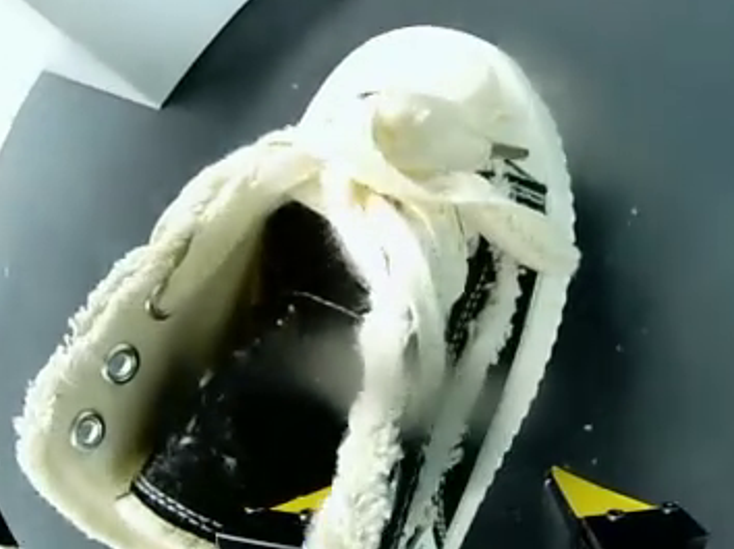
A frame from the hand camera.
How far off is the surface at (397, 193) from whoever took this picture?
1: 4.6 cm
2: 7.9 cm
2: 7.9 cm
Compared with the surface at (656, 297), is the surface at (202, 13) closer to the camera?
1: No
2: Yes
1: No
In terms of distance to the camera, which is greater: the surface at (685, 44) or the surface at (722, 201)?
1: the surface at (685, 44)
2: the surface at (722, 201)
1: the surface at (685, 44)
